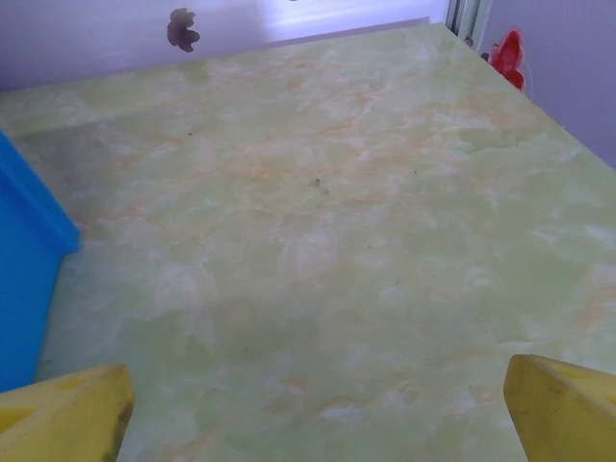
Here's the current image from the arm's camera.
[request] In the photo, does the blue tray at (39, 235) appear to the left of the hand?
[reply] yes
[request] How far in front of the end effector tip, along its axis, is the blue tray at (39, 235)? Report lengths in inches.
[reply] 4.4 in.
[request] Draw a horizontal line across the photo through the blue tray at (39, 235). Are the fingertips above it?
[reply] No.
